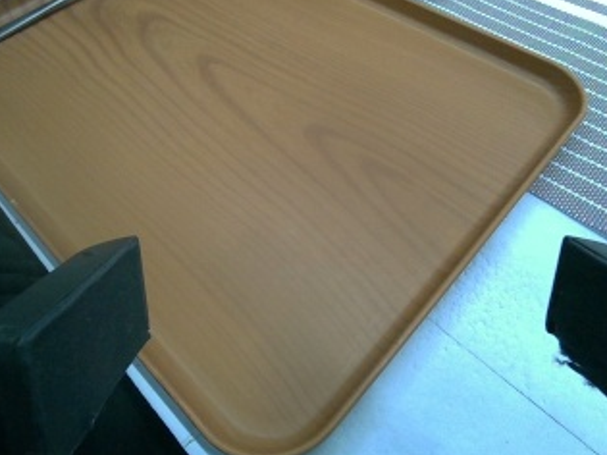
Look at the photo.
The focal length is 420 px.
<question>The tray at (x=286, y=189) vs the spot at pixel (x=243, y=440): is the first one farther from the camera? Write 1 for yes and 0 for no.</question>
<answer>1</answer>
<question>In three-dimensional space, how far apart are the spot at pixel (x=58, y=47) and the tray at (x=286, y=189) in mm? Roughly is fine.</question>
<answer>approximately 211mm</answer>
<question>Find the distance between the spot at pixel (x=592, y=394) and the spot at pixel (x=243, y=440). Measure in mm. Roughly is fine.</question>
<answer>approximately 138mm</answer>
<question>Give me the depth of the spot at pixel (x=592, y=394). Measure in mm. Roughly is fine.</question>
<answer>approximately 164mm</answer>
<question>Please report the distance between the lens and the spot at pixel (x=299, y=122). Measure in mm. Roughly is fine.</question>
<answer>approximately 244mm</answer>
